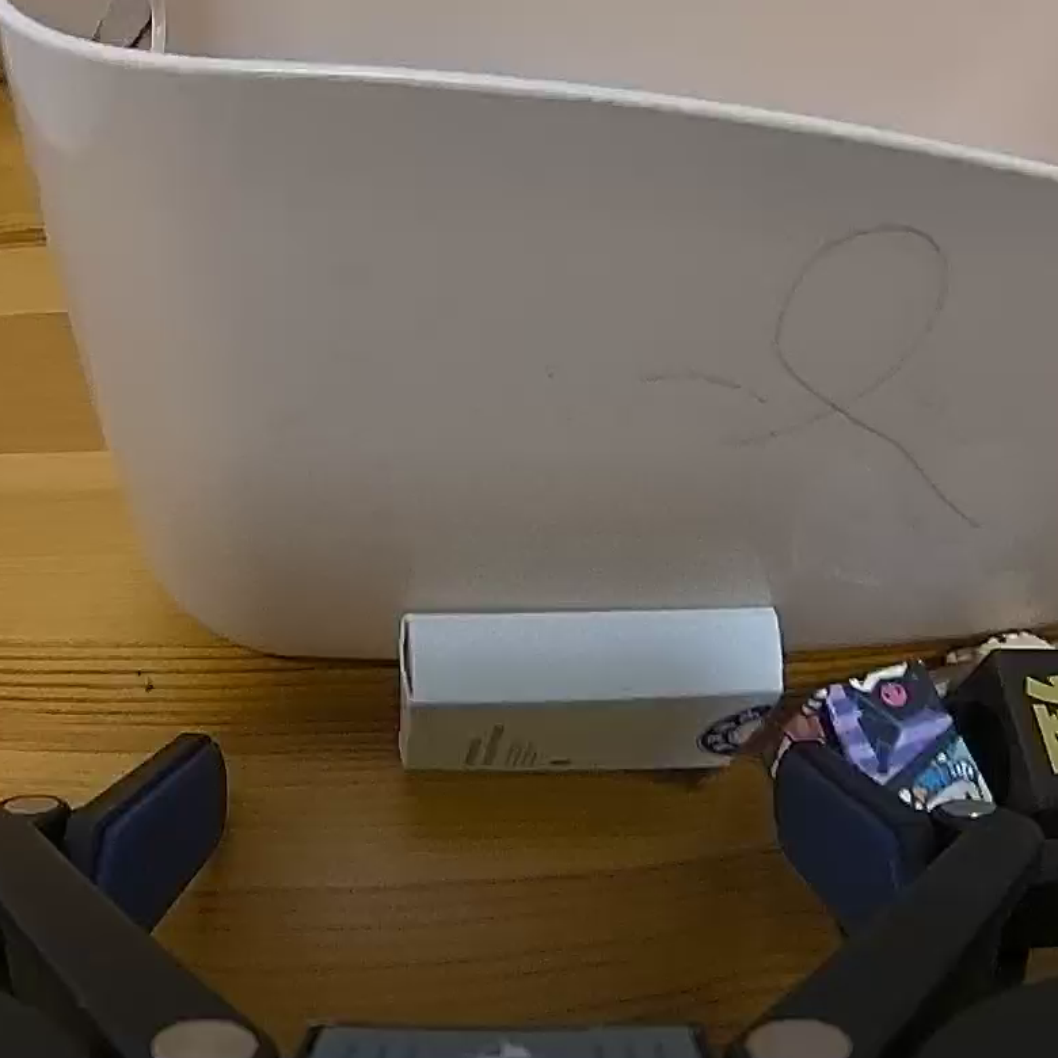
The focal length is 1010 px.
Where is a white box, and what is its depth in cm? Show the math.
Location: (528, 692)
Edges: (401, 694), (780, 687)
Apparent size = sqrt((780 - 401)**2 + (694 - 687)**2) = 379 px
Actual size ~ 5.7 cm
Depth = focal length * actual size / apparent size = 1010 * 5.7 / 379 = 15.2 cm
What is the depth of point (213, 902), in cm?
14.5
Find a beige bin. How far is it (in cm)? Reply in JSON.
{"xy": [551, 197], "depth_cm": 9.1}
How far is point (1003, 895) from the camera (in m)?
0.077
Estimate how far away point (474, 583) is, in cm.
14.3
